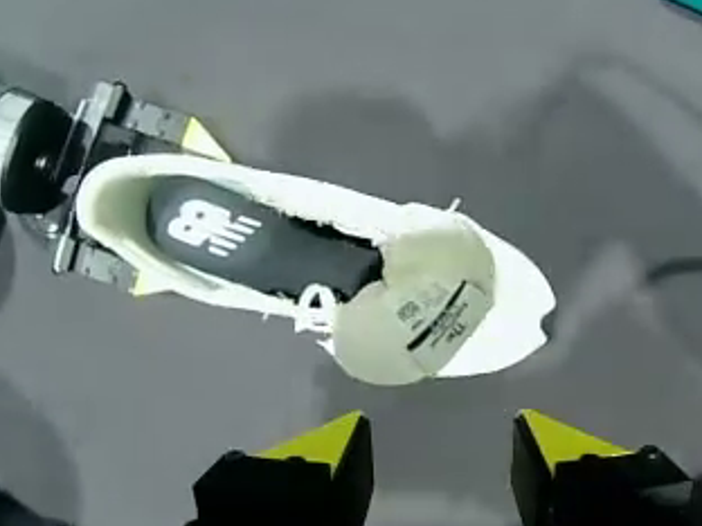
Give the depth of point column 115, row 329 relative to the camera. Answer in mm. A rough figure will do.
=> Maybe 356 millimeters.
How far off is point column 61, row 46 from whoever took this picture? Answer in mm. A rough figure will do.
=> Its depth is about 356 millimeters.
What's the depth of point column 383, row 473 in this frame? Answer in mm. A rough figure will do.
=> That's 335 millimeters.
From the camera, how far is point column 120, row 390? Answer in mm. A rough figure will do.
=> About 358 millimeters.
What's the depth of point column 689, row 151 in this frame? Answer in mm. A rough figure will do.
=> Maybe 297 millimeters.
